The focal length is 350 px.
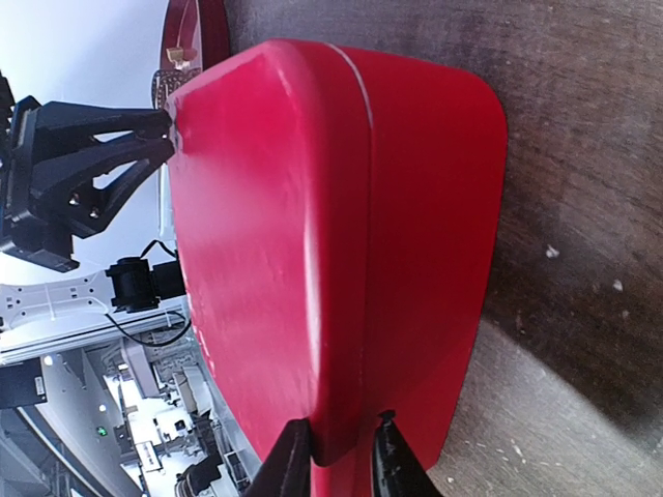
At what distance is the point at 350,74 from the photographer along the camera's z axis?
0.194 ft

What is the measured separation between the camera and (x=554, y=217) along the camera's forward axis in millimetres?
83

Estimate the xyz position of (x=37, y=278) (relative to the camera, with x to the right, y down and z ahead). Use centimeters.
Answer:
(-68.1, 7.2, 59.8)

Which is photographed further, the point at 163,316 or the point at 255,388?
the point at 163,316

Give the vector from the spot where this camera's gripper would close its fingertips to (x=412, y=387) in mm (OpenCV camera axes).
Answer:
(20, -14, 2)

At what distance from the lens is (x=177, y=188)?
0.189m

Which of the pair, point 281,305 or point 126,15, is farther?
point 126,15

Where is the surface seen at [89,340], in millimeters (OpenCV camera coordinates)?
(-614, 233, 704)

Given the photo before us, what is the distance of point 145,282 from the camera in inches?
20.05

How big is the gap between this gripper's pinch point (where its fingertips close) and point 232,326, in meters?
0.061

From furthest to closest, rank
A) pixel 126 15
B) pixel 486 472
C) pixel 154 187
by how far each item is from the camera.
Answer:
pixel 154 187
pixel 126 15
pixel 486 472

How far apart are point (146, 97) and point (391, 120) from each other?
0.671 m

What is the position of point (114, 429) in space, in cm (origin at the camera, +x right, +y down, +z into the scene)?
(-292.3, 240.7, 355.2)

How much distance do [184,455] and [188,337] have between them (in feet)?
9.868

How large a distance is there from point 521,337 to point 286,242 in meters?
0.080

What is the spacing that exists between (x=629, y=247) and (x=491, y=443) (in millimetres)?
90

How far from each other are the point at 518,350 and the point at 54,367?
5.142 m

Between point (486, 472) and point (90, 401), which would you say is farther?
point (90, 401)

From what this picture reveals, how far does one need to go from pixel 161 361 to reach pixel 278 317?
3.016 ft

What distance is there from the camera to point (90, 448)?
332.3cm

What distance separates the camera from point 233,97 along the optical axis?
0.269ft

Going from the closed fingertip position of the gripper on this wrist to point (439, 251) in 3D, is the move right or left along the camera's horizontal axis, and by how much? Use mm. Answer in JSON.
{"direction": "right", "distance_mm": 23}

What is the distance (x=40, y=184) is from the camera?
0.129 meters

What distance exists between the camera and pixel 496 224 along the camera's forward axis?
95 millimetres

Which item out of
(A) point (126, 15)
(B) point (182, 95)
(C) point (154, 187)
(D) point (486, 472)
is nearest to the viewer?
(D) point (486, 472)

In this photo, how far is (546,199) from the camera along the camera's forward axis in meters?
0.084

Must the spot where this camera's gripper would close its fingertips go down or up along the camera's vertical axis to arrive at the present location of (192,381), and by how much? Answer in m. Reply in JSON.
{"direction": "down", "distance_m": 0.282}
